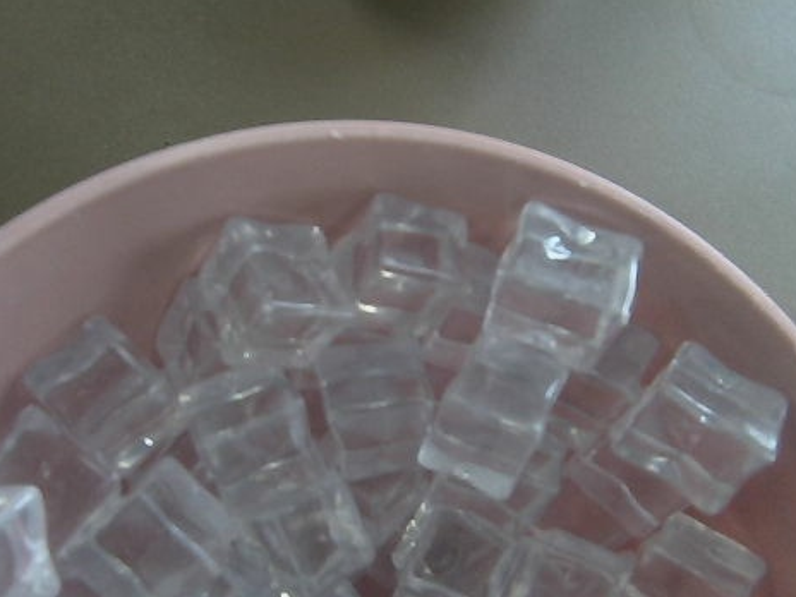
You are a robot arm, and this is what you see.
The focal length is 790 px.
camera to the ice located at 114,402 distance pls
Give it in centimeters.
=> 15.5
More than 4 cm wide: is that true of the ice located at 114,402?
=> No
